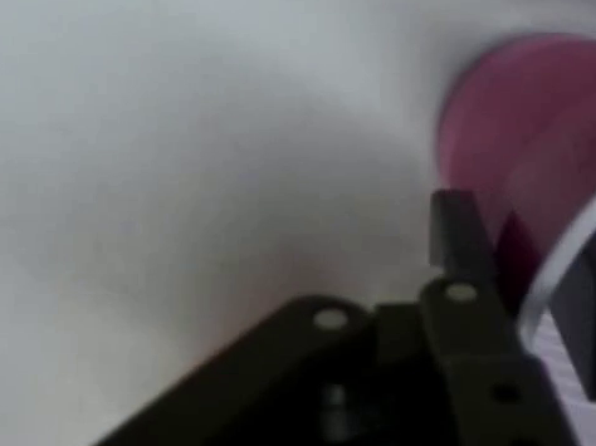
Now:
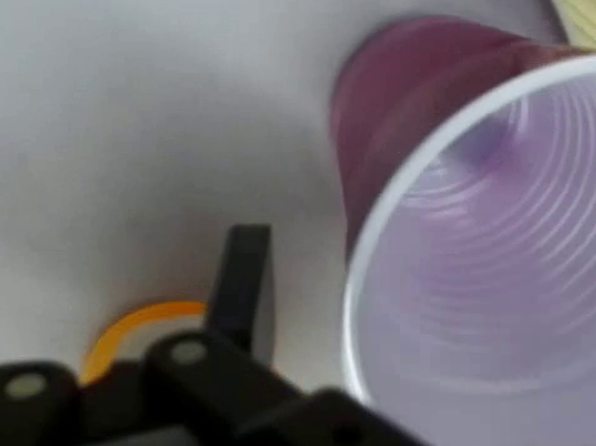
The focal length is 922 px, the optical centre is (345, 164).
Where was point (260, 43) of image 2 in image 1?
[362, 67]
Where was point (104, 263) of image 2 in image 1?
[193, 305]
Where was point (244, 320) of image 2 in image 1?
on the gripper
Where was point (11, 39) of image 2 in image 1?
[99, 67]
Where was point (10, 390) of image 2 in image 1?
on the gripper
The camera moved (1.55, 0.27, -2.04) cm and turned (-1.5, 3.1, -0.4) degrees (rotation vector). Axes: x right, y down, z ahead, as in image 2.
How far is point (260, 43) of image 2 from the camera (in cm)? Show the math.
Same point in image 1: (362, 67)
Lens distortion: small
Without the rotation = (362, 67) rotated by (1.5, -3.1, 0.4) degrees = (313, 42)
Shift in x = 313 - 260 = 53 px
Pixels from centre = 313 - 345 = -32 px
Depth = (focal length * move right - pixels from centre * move ahead) / shift = (922 * 1.55 - (-32) * (-2.04)) / 53 = (1429.1 - 65.28) / 53 = 1363.82 / 53 = 25.7 cm
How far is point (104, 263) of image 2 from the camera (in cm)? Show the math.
Same point in image 1: (193, 305)
Lens distortion: small
Without the rotation = (193, 305) rotated by (1.5, -3.1, 0.4) degrees = (141, 280)
Shift in x = 141 - 104 = 37 px
Pixels from centre = 141 - 345 = -204 px
Depth = (focal length * move right - pixels from centre * move ahead) / shift = (922 * 1.55 - (-204) * (-2.04)) / 37 = (1429.1 - 416.16) / 37 = 1012.94 / 37 = 27.4 cm
